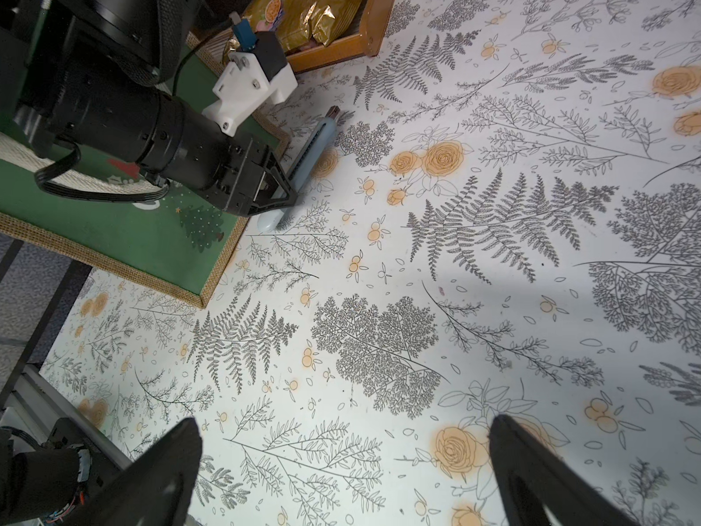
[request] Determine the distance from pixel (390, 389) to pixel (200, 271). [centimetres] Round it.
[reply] Close to 27 centimetres.
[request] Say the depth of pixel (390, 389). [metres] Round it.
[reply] 0.24 metres.
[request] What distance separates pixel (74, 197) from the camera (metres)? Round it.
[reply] Around 0.23 metres.
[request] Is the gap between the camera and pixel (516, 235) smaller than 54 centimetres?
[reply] yep
